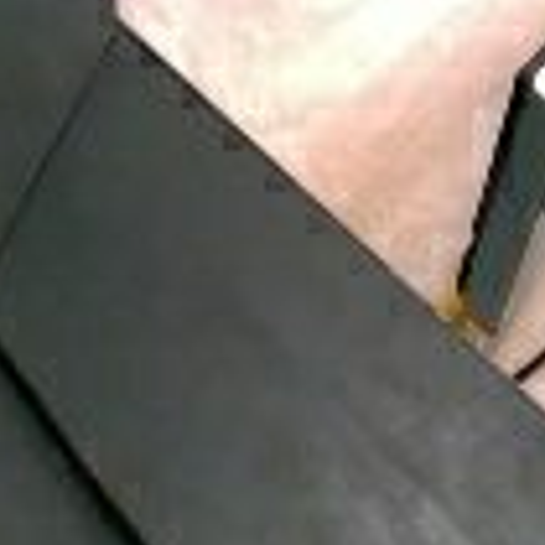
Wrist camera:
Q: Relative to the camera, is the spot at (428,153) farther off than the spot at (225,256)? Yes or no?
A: Yes
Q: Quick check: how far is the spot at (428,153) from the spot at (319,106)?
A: 3.8 inches
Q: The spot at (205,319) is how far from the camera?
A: 18.8 inches
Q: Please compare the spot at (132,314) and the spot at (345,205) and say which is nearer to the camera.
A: The spot at (132,314)
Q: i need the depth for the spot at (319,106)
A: 25.3 inches
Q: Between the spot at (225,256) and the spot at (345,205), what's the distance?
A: 5.6 inches
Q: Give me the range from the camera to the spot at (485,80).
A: 22.9 inches
